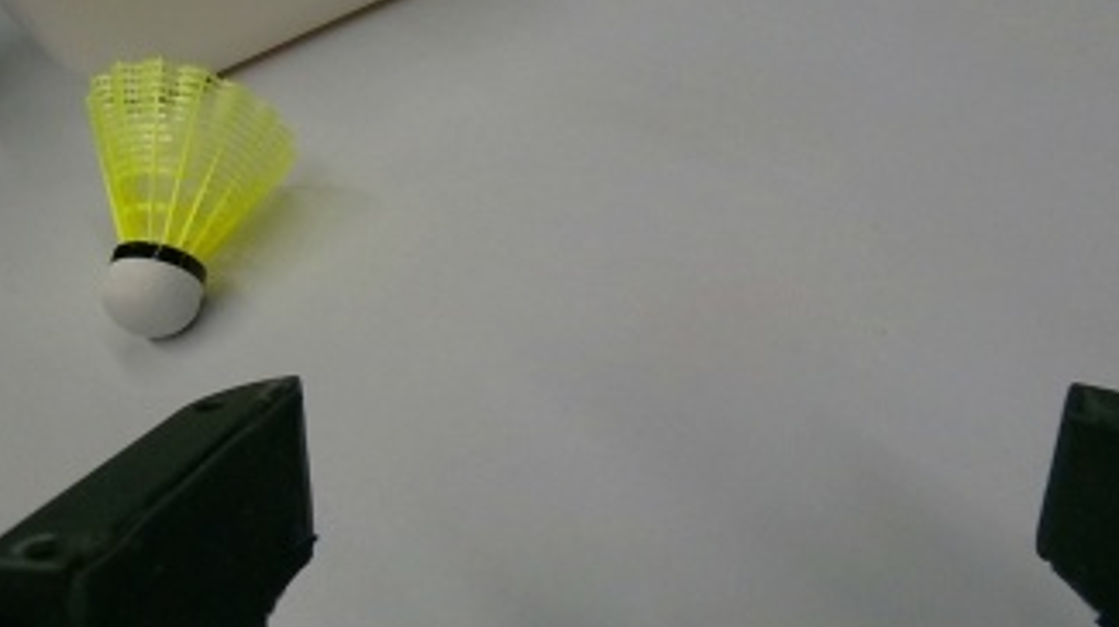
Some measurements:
1. Range to the yellow plastic shuttlecock? Tell me briefly.
Roughly 23.6 cm from the viewpoint.
2. What is the longest dimension of the yellow plastic shuttlecock? Tell me briefly.
Around 7.0 cm long.
